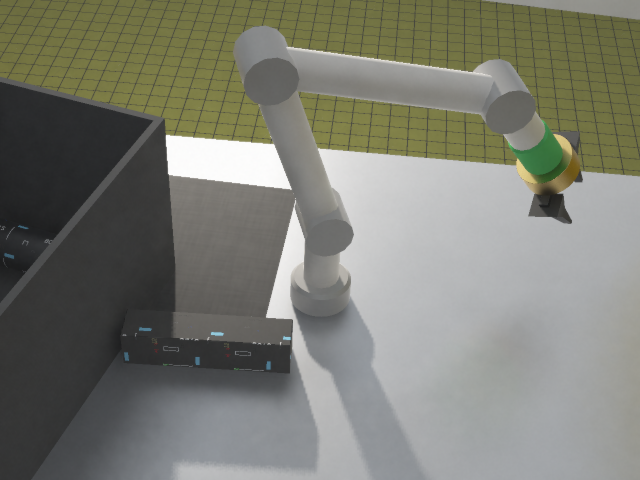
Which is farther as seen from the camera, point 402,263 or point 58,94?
point 402,263

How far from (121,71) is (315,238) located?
2179 millimetres

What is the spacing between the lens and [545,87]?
10.542 ft

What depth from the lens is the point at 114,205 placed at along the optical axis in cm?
107.6

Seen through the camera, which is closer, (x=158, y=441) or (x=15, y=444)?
(x=15, y=444)

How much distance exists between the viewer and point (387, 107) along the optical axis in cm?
310.6

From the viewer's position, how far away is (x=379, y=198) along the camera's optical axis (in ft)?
4.59

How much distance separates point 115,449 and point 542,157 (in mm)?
536

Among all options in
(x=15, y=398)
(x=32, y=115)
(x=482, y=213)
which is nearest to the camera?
(x=15, y=398)

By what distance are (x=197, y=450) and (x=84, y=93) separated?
7.161 ft

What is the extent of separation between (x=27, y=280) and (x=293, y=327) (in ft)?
1.18

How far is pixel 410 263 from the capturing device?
1.31m

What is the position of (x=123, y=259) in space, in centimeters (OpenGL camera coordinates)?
(-20.6, -2.0, -113.1)

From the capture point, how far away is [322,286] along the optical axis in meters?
1.22

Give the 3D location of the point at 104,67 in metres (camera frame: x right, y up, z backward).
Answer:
(-0.639, 0.512, -3.208)

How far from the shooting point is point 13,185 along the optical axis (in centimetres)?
127.8

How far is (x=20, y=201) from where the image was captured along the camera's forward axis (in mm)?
1292
